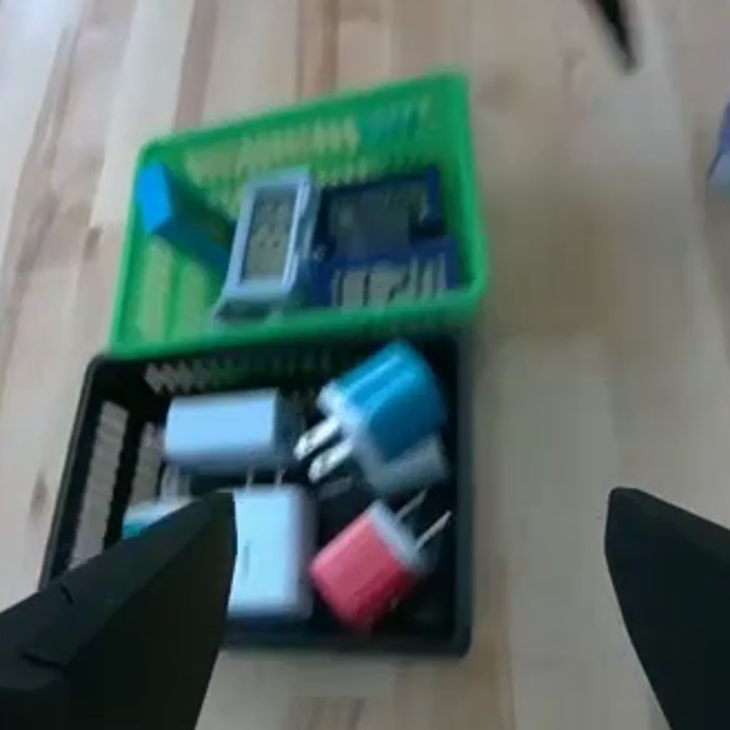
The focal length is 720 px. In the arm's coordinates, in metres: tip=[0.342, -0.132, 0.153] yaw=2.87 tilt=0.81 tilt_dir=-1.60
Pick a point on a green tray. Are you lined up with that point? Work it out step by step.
Green tray: at (356, 134)
Where the gripper would land, going straight down: (507, 637)
Offset right in the image ≈ -0.046 m
Offset up in the image ≈ 0.213 m
Image right, in the arm's axes = (cos(yaw), sin(yaw)) = (cos(2.87), sin(2.87)) = (-0.963, 0.268)
Image up, in the arm's axes = (-sin(yaw), cos(yaw)) = (-0.268, -0.963)
Move = offset right × image right + offset up × image up = -0.046 × (-0.963, 0.268) + 0.213 × (-0.268, -0.963) = (-0.013, -0.217) m
Target = tip + move = (0.342, -0.132) + (-0.013, -0.217) = (0.329, -0.349) m
Length of the move = √((-0.013)² + (-0.217)²) = 0.217 m
Lined up (within 0.02 m)? 0.217 ≥ 0.02, so no
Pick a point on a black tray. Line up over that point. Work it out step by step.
Black tray: at (114, 473)
Where the gripper would land, going straight down: (507, 637)
Offset right in the image ≈ -0.148 m
Offset up in the image ≈ 0.064 m
Image right, in the arm's axes = (cos(yaw), sin(yaw)) = (cos(2.87), sin(2.87)) = (-0.963, 0.268)
Image up, in the arm's axes = (-sin(yaw), cos(yaw)) = (-0.268, -0.963)
Move = offset right × image right + offset up × image up = -0.148 × (-0.963, 0.268) + 0.064 × (-0.268, -0.963) = (0.125, -0.101) m
Target = tip + move = (0.342, -0.132) + (0.125, -0.101) = (0.467, -0.233) m
Length of the move = √(0.125² + (-0.101)²) = 0.161 m
Lined up before the move (within 0.02 m)? 0.161 ≥ 0.02, so no
